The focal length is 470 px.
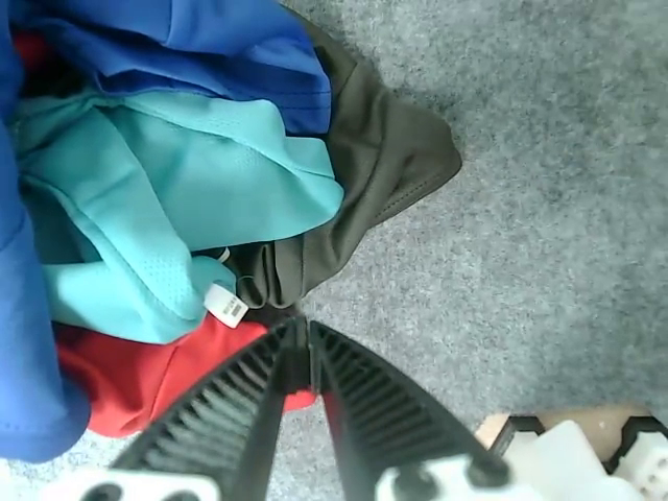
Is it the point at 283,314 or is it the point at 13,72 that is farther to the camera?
the point at 283,314

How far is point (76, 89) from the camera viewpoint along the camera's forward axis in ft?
0.510

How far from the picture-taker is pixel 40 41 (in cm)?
14.5

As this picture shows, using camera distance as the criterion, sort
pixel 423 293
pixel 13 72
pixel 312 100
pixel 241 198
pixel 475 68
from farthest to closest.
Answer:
pixel 423 293, pixel 475 68, pixel 312 100, pixel 241 198, pixel 13 72

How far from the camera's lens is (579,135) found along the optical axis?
20.9cm

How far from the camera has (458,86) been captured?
0.216 metres

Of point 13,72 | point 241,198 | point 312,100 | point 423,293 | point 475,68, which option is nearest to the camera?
point 13,72

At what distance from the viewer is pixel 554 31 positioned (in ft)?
0.669

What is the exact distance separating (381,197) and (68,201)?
0.117m

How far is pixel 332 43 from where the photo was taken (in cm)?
21.1

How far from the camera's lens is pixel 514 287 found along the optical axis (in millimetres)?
225

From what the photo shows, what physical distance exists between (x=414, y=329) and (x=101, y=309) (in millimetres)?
151

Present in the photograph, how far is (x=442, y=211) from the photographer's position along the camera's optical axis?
0.227 metres

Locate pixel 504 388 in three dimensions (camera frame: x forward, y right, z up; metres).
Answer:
(0.232, 0.085, -0.067)

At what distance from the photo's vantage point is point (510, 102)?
21.2 centimetres

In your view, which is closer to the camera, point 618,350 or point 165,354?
point 165,354

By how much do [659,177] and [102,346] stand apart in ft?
0.772

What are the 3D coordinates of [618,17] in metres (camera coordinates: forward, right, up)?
(0.198, 0.120, 0.099)

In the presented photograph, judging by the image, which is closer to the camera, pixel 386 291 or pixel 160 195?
pixel 160 195

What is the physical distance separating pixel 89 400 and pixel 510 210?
0.621 feet

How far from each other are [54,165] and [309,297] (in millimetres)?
137

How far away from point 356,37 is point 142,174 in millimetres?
128

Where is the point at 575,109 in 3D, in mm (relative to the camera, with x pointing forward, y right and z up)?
(207, 107, 63)
